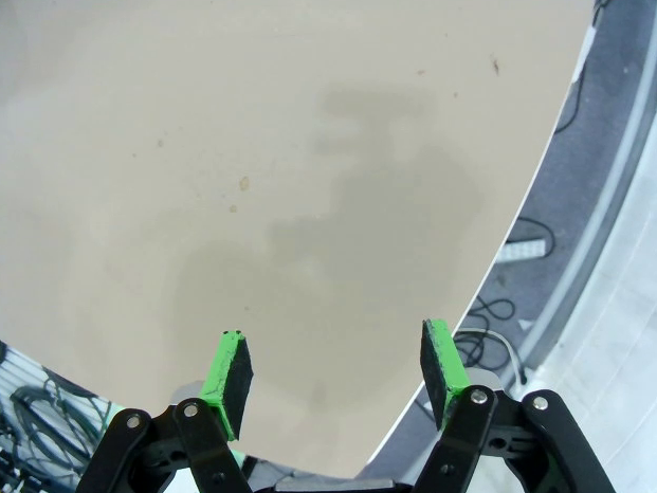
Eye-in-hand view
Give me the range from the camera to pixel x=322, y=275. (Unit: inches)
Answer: 12.6 inches
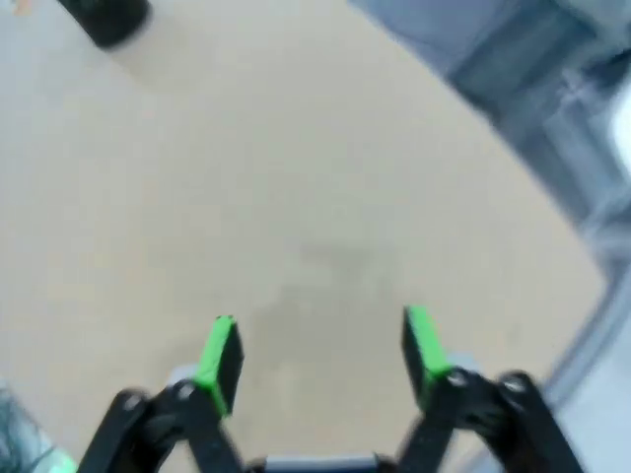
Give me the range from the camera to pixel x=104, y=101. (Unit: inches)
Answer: 12.2 inches
